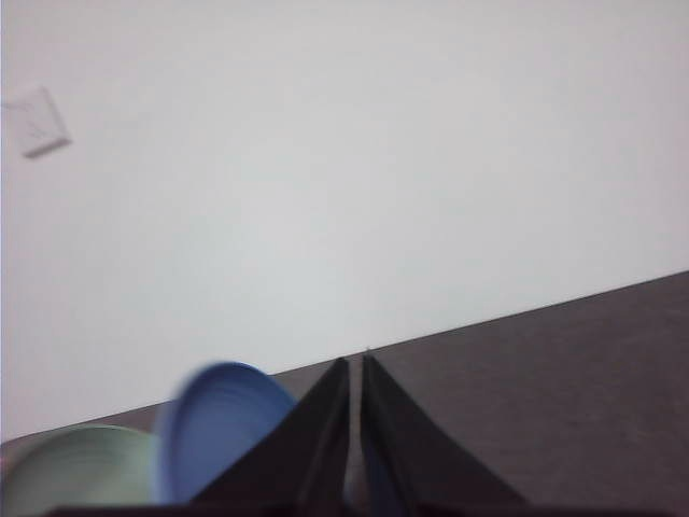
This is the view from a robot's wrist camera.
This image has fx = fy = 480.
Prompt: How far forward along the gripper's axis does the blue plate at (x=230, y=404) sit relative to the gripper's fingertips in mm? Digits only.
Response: 217

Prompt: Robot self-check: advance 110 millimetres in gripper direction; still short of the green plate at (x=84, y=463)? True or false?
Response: True.

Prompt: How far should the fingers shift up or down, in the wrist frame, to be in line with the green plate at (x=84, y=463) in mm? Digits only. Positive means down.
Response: +247

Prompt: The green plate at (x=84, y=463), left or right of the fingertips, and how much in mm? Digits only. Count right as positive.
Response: -232

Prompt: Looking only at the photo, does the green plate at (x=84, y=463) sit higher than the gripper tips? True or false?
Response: False.

